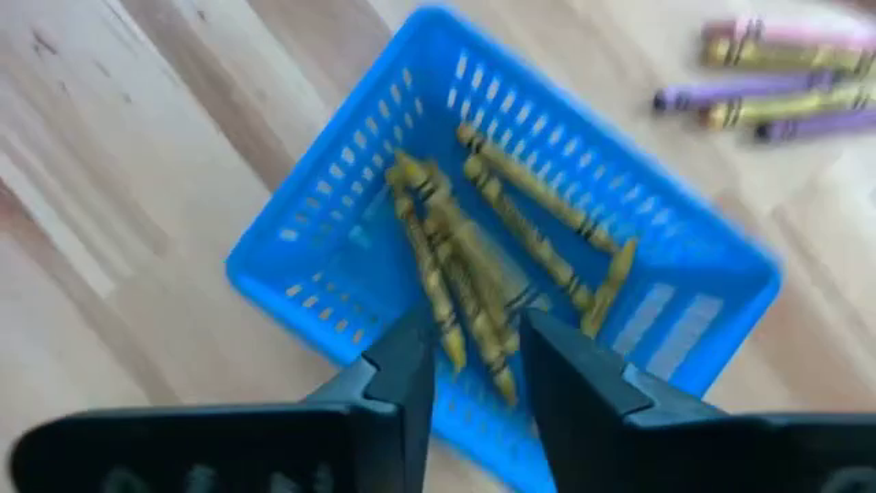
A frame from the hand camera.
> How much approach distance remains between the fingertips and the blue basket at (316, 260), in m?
0.076
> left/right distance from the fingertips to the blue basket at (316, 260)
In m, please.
left 0.064
